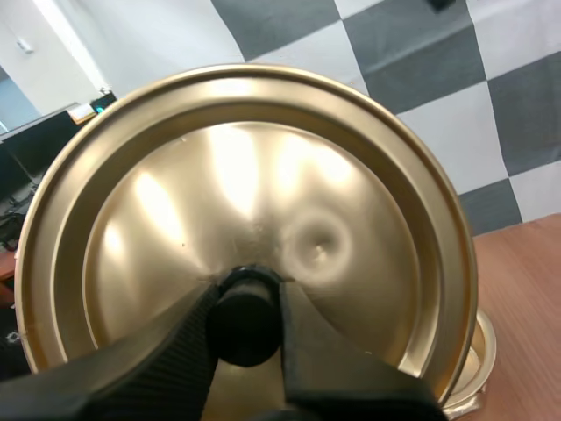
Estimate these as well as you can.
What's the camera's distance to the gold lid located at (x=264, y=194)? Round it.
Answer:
0.15 meters
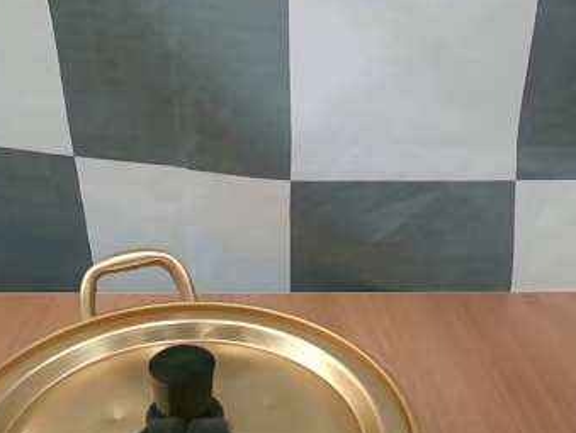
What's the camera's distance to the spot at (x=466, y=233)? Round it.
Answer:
0.47 meters
